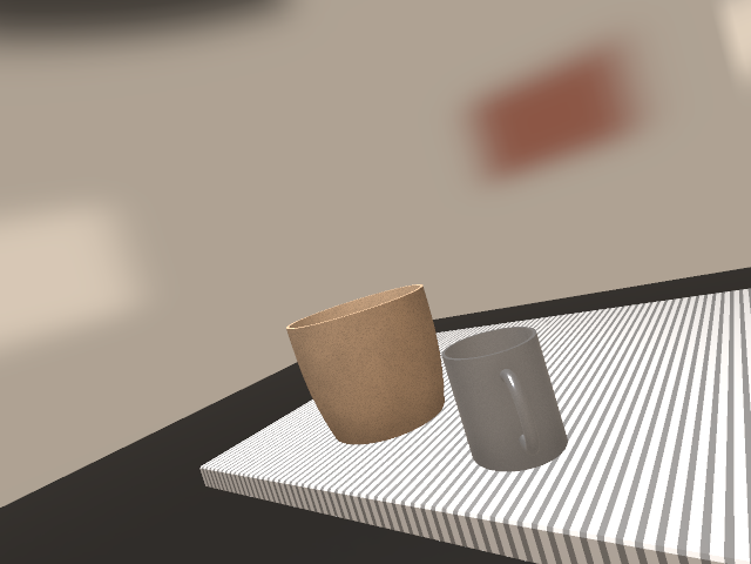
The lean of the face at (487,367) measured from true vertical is 0 deg.
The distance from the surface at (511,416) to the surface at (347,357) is 18.7 cm.
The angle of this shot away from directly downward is 87 deg.
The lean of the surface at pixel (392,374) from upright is 6 deg.
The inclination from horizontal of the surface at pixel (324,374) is 87 deg.
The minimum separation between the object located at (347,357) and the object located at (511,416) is 7.4 cm.
